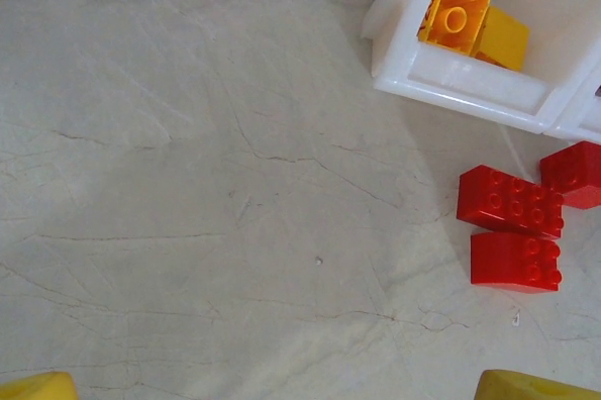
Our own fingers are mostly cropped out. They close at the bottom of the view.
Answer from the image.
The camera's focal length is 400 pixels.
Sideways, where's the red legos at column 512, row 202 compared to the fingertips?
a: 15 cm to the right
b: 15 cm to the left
a
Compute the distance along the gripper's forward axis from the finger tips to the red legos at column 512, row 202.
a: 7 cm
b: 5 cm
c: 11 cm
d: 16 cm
d
